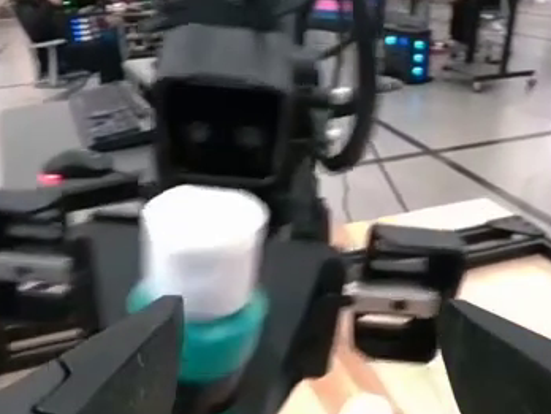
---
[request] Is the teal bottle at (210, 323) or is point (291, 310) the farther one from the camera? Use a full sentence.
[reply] Comparing how far the teal bottle at (210, 323) and point (291, 310) are from the camera, the farther is point (291, 310).
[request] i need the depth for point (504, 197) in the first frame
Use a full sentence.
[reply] The camera is separated from point (504, 197) in the first frame by 286.3 cm.
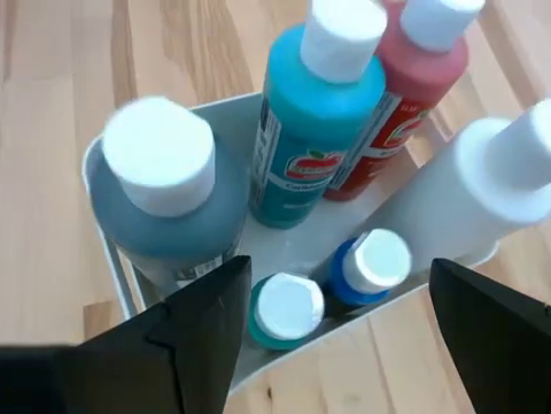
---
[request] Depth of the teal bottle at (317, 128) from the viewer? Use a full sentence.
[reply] The distance from the camera to the teal bottle at (317, 128) is 15.2 cm.
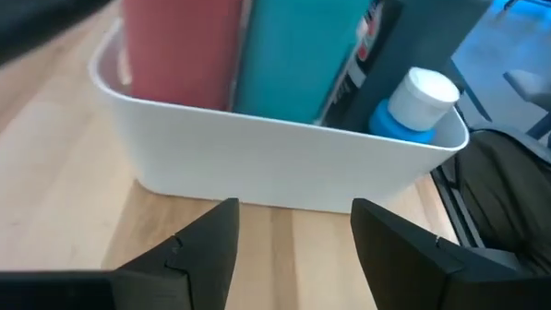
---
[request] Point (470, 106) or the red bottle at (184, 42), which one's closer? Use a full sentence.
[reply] When the red bottle at (184, 42) and point (470, 106) are compared by distance to the camera, the closer is the red bottle at (184, 42).
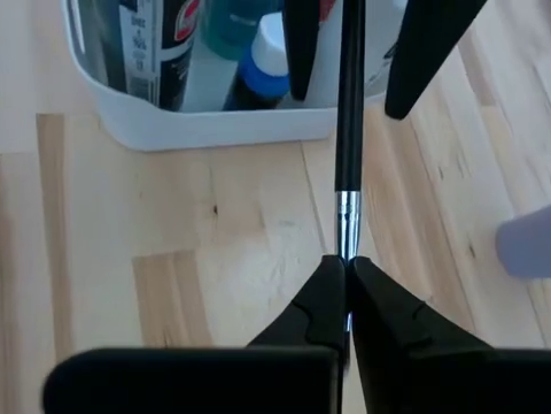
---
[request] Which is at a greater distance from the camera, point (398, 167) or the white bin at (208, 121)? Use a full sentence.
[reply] Given point (398, 167) and the white bin at (208, 121), the farther one from the lens is point (398, 167).
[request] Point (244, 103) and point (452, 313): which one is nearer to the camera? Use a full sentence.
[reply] Comparing how far point (244, 103) and point (452, 313) are from the camera, the nearer is point (244, 103).
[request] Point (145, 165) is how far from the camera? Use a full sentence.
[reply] The camera depth at point (145, 165) is 25.9 cm.
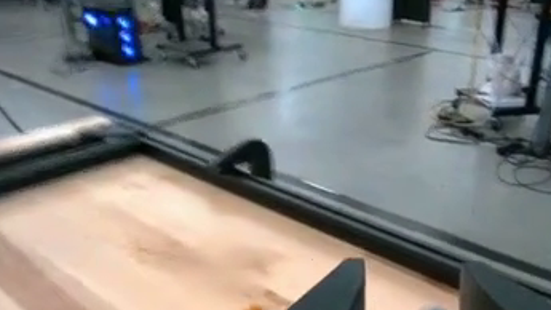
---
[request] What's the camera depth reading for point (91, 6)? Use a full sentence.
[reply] The distance from the camera to point (91, 6) comes out to 509.9 cm.
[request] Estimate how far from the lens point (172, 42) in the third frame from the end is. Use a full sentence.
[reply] Looking through the camera, point (172, 42) in the third frame from the end is about 12.4 cm away.
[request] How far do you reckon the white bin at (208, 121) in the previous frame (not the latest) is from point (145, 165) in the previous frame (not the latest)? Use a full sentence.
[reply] The real-world distance between the white bin at (208, 121) in the previous frame (not the latest) and point (145, 165) in the previous frame (not the latest) is approximately 6.2 cm.
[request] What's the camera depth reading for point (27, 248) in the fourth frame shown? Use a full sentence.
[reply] Measured from the camera, point (27, 248) in the fourth frame shown is 22.5 cm away.
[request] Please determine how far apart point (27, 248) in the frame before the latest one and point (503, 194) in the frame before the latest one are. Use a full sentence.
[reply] The real-world distance between point (27, 248) in the frame before the latest one and point (503, 194) in the frame before the latest one is approximately 39.8 cm.
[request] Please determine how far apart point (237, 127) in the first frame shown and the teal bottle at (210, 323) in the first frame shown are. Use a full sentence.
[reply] The vector from point (237, 127) in the first frame shown to the teal bottle at (210, 323) in the first frame shown has a length of 8.1 cm.
